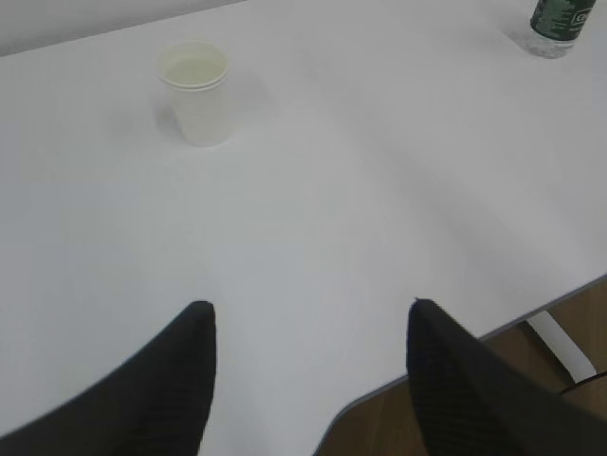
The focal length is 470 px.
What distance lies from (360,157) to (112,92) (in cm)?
30.9

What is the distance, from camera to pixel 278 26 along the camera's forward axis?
65.5 cm

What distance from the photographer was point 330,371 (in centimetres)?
34.7

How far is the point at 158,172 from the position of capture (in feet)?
1.58

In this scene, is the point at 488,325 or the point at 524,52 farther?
the point at 524,52

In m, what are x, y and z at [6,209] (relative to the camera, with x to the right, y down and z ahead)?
(-0.283, -0.003, 0.449)

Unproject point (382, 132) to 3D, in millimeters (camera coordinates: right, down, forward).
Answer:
(88, -88, 517)

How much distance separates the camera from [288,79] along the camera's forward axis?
0.58m

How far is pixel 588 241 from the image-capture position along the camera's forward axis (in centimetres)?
42.2

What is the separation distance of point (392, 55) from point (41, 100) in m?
0.43

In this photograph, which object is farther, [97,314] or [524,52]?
[524,52]

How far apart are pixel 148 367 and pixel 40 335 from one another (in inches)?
13.27

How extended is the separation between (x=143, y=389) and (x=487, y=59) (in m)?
0.62

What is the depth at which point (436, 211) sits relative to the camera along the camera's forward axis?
0.45 m

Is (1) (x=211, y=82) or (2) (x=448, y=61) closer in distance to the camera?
(1) (x=211, y=82)

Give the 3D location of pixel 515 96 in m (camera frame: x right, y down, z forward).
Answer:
(0.249, -0.136, 0.553)

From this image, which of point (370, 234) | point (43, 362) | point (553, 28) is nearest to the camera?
point (43, 362)

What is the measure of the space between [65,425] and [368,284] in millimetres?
338

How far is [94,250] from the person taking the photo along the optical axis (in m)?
0.42

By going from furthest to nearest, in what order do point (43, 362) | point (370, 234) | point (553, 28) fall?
point (553, 28) → point (370, 234) → point (43, 362)

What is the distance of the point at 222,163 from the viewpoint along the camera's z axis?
1.602 feet

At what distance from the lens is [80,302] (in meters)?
0.39

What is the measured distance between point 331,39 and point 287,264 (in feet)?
1.19
